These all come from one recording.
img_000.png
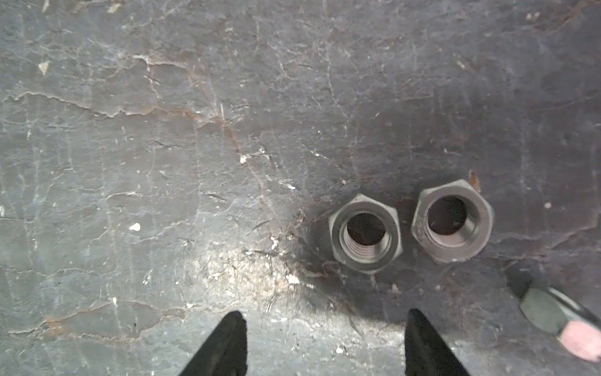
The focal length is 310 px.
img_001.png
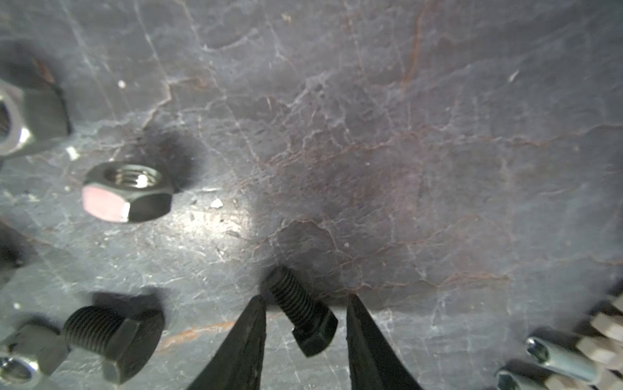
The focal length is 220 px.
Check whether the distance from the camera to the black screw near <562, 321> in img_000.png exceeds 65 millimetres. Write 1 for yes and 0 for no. 1
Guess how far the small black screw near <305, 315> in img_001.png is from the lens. 87 millimetres.
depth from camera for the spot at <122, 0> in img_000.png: 126 millimetres.
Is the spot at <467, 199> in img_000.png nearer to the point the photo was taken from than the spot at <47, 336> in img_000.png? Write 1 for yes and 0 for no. 1
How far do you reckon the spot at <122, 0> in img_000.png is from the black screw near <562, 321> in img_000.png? 185 millimetres.
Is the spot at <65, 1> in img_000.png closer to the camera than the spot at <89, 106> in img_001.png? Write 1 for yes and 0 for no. 0
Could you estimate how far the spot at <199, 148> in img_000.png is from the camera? 128 millimetres.
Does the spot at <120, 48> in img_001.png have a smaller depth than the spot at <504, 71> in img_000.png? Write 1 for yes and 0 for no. 1
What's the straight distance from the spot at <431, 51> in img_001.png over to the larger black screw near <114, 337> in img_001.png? 150 millimetres.
